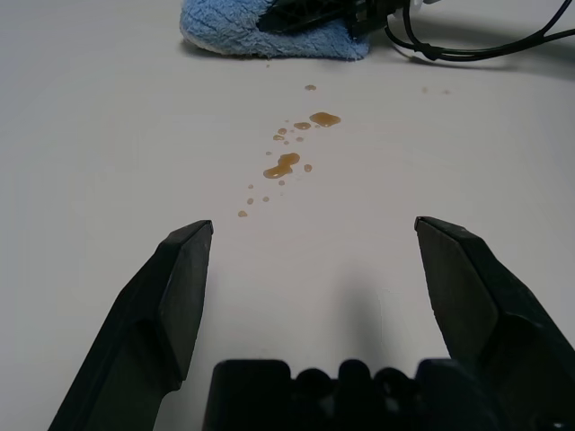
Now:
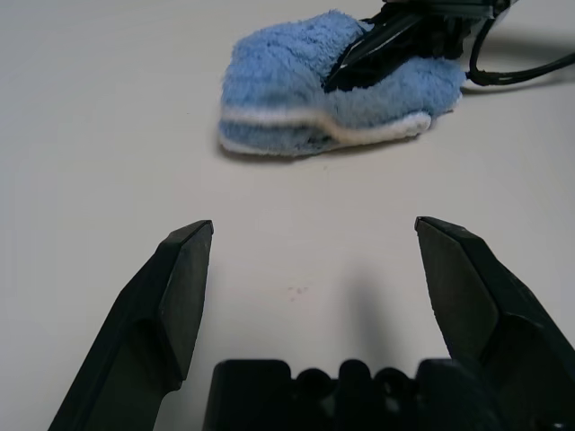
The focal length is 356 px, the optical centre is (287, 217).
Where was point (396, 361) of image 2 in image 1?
hidden
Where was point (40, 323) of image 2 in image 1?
out of view
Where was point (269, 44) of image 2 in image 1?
moved
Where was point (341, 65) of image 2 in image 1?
moved
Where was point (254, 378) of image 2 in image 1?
on the gripper
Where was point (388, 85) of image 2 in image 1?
moved
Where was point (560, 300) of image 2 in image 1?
hidden
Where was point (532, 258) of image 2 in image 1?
hidden
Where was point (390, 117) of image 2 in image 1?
moved
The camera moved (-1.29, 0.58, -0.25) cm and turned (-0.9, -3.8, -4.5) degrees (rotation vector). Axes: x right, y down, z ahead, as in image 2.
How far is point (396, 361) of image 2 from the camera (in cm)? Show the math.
Match in image 1: hidden, so can't triangulate
Depth: about 16.4 cm
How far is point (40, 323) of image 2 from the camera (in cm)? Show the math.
Match in image 1: out of view, so can't triangulate
Depth: about 17.2 cm
